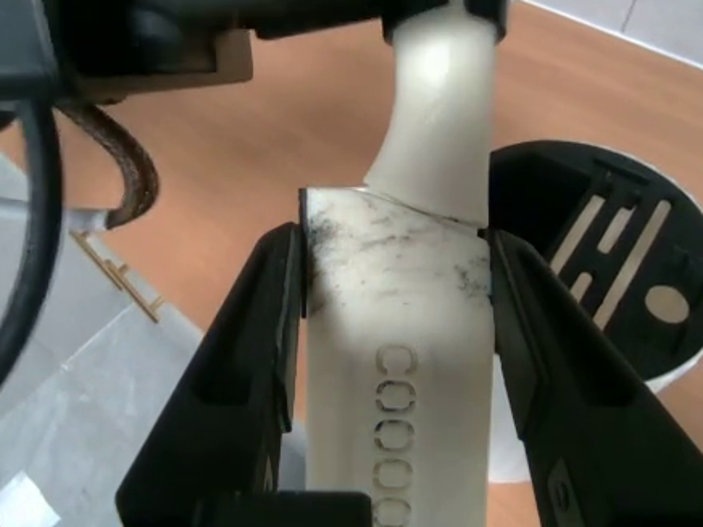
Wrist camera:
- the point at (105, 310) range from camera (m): 1.282
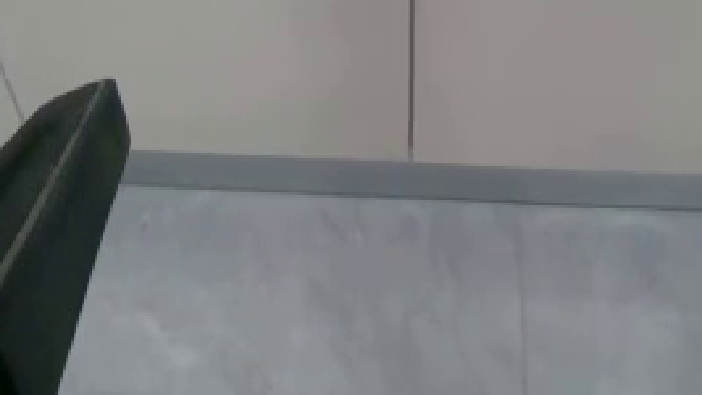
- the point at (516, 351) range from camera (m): 0.877
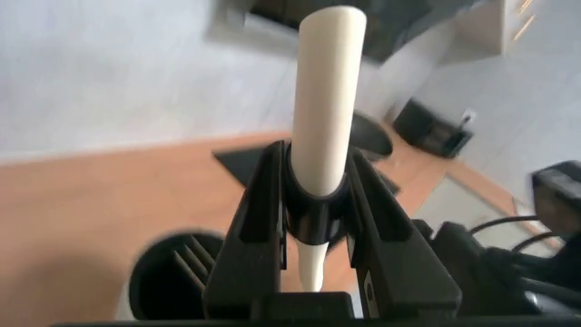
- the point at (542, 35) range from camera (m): 1.570
